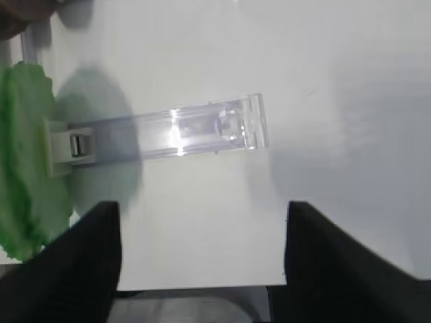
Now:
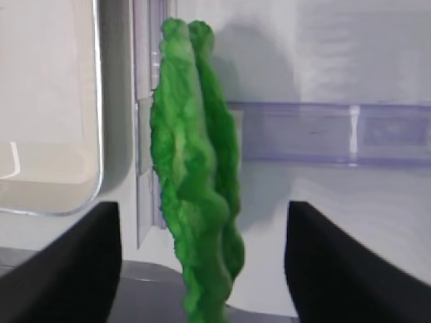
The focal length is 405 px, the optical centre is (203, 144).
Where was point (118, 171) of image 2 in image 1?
hidden
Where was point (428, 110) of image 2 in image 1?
[216, 108]
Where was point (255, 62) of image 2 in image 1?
[97, 93]
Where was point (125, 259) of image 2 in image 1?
on the gripper
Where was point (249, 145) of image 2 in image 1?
[102, 152]
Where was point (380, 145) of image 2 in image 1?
[191, 138]
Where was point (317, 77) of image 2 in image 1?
[140, 97]
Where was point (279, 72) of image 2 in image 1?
[115, 97]
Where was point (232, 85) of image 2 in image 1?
[85, 111]
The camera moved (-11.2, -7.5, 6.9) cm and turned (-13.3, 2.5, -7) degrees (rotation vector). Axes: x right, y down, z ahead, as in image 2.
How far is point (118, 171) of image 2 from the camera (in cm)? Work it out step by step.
Same point in image 1: hidden, so can't triangulate
Depth by eye ≈ 24.6 cm
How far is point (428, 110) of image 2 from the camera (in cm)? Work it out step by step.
Same point in image 1: (216, 108)
Lens distortion: small
Without the rotation = (216, 108) rotated by (13.3, -2.5, 7) degrees = (209, 11)
Disparity in x = 209 − 428 = -219 px
Pixels from centre = 209 − 203 = 6 px
Depth = (focal length × move right − pixels from centre × move ahead) ÷ disparity = (405 × (-11.2) − 6 × 6.9) ÷ (-219) = (-4536 − 41.4) ÷ (-219) = -4577.4 ÷ (-219) = 20.9 cm
